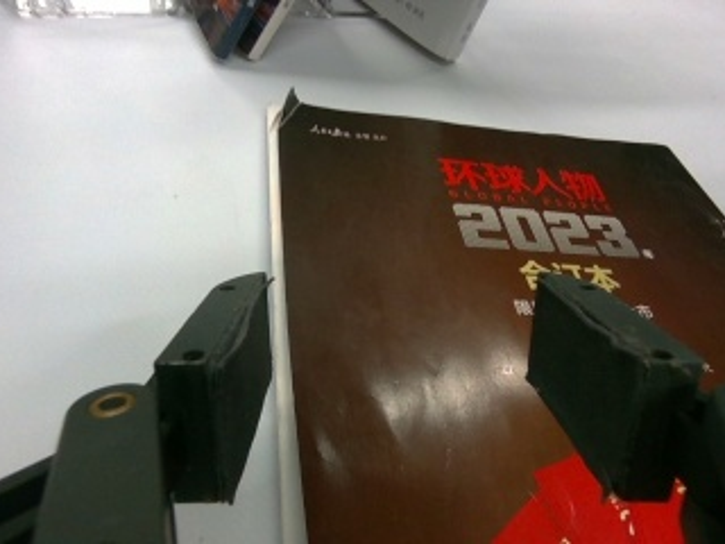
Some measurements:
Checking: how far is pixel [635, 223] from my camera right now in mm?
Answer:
214
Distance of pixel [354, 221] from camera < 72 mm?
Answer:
No.
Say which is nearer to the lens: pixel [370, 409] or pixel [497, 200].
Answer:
pixel [370, 409]
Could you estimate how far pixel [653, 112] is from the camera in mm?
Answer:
299
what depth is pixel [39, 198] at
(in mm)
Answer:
159
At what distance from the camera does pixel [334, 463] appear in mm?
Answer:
122
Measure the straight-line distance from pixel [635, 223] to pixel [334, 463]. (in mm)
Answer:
171
